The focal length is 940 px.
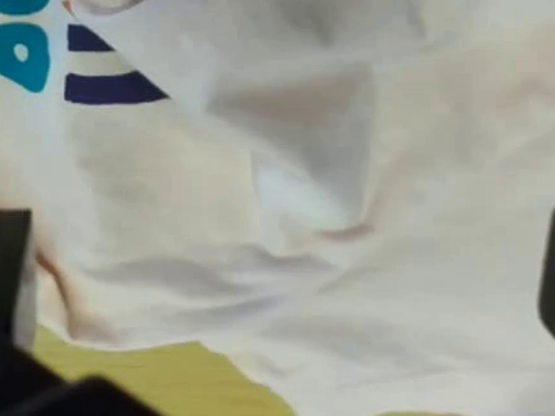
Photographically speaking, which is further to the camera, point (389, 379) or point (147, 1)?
point (389, 379)

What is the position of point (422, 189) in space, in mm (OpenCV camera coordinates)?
(46, -7, 322)

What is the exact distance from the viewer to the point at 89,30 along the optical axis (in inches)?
11.36

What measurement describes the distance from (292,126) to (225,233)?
53 millimetres

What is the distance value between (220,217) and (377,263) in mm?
56

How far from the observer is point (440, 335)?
35.2cm

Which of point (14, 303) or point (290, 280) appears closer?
point (14, 303)

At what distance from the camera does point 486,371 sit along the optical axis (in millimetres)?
360

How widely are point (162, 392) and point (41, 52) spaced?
0.145 meters

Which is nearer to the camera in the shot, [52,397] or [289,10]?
[52,397]

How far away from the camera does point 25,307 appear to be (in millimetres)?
133

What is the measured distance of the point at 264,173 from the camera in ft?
1.032

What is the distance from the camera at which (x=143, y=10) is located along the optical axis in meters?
0.264

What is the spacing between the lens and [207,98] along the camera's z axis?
28.5 cm

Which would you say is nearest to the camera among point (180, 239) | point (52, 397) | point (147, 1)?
point (52, 397)

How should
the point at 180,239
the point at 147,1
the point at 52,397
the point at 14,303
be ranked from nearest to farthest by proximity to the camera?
the point at 52,397 → the point at 14,303 → the point at 147,1 → the point at 180,239

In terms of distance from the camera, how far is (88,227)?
32.5 centimetres

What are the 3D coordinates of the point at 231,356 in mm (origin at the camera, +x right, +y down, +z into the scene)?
(-18, 55, 358)

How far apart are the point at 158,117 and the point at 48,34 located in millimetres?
45

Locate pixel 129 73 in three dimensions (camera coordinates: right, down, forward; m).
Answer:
(-0.048, -0.043, 0.297)

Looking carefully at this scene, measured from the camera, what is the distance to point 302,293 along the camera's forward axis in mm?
343

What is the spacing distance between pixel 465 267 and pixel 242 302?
0.254 ft

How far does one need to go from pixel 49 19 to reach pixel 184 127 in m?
0.056
